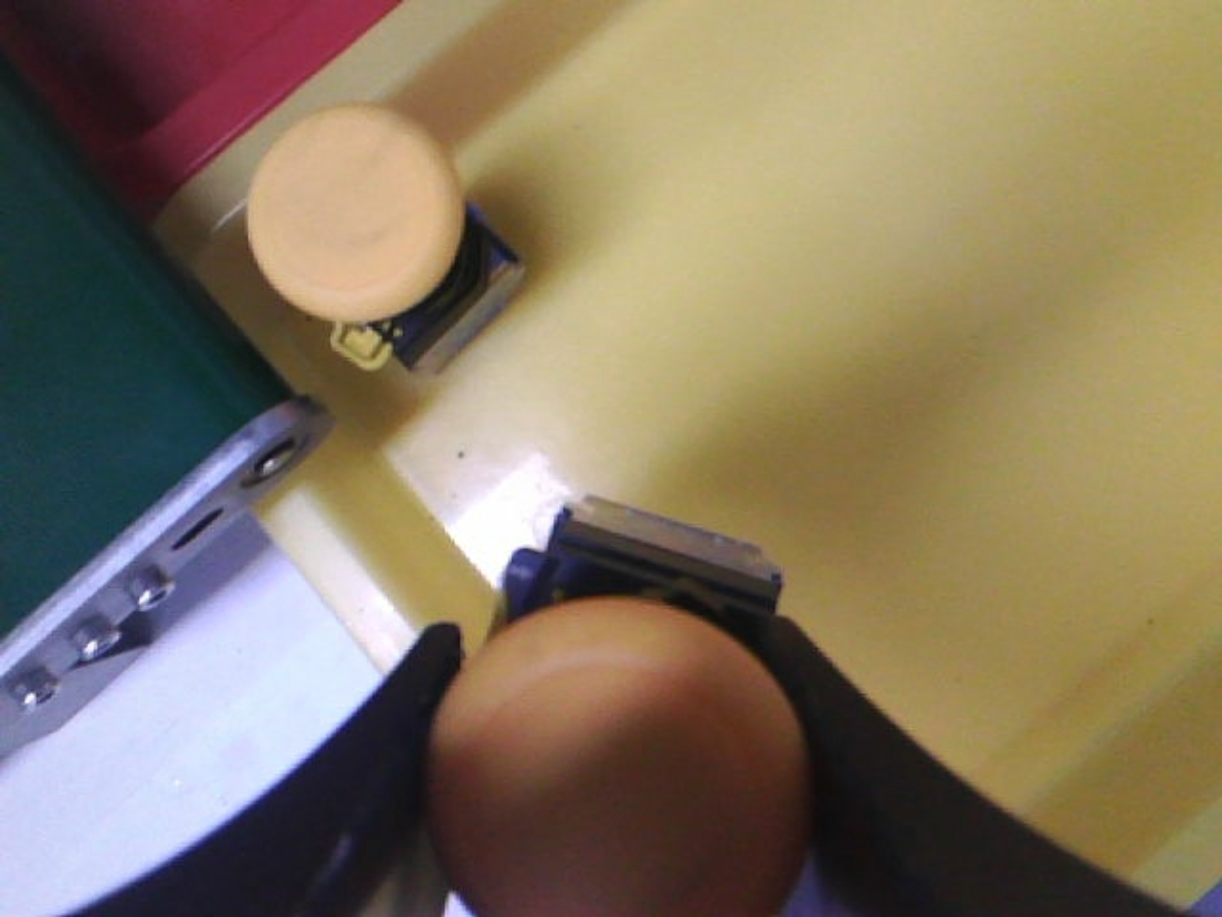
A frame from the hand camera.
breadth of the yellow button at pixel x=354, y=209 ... 0.038 m
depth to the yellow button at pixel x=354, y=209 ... 0.167 m
